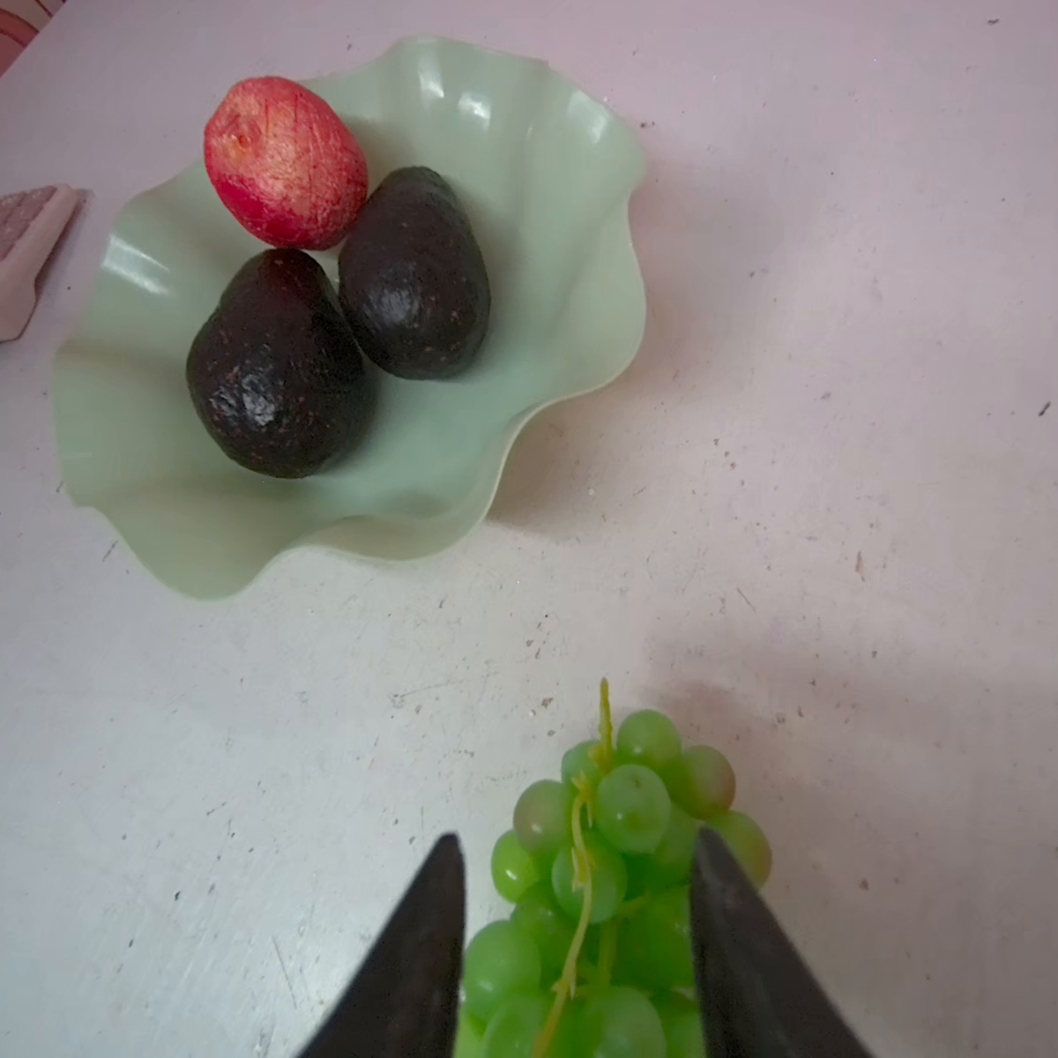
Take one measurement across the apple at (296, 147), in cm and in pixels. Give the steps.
Physical span ≈ 5.7 cm
Edges: (243, 226), (327, 104)
Span in the image = √((327 − 243)² + (226 − 104)²) = 148 px
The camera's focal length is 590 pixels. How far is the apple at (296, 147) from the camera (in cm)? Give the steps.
Depth = focal length × physical span / span in the image = 590 × 5.7 / 148 = 22.7 cm
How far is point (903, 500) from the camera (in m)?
0.202
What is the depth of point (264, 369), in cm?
21.1
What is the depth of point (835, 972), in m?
0.159
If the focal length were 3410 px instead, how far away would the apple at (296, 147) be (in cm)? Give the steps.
Depth = focal length × physical span / span in the image = 3410 × 5.7 / 148 = 131.3 cm
